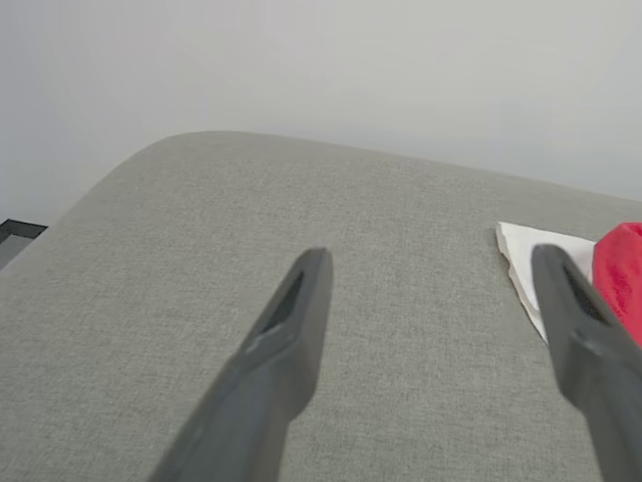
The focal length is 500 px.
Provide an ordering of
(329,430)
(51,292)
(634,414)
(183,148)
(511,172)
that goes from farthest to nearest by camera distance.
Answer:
(511,172), (183,148), (51,292), (329,430), (634,414)

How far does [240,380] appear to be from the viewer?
0.080 metres

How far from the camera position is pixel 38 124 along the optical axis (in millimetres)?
740

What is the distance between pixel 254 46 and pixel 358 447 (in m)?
0.496

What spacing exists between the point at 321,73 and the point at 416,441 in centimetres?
47.1

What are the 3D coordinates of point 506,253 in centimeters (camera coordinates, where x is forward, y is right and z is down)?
(35.9, 13.7, 1.1)

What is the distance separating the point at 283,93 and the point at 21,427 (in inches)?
18.10

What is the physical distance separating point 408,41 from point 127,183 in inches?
13.29

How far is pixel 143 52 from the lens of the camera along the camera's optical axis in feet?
2.124

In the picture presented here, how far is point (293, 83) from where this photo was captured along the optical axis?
63.1cm

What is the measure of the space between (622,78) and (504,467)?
50.8 centimetres

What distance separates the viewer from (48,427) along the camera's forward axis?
0.286 m

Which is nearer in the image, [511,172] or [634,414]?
[634,414]

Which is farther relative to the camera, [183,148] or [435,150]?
[435,150]

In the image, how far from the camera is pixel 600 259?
11.91 inches

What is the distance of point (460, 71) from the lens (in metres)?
0.579

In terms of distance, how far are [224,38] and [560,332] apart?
0.615 metres

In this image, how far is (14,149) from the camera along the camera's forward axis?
2.531 feet

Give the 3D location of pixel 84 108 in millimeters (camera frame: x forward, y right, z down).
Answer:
(711, -303, -174)

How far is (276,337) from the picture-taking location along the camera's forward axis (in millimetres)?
86

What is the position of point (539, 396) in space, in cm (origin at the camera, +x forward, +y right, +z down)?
(27.8, 12.4, 9.1)

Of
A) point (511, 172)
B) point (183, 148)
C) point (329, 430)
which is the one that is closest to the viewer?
point (329, 430)
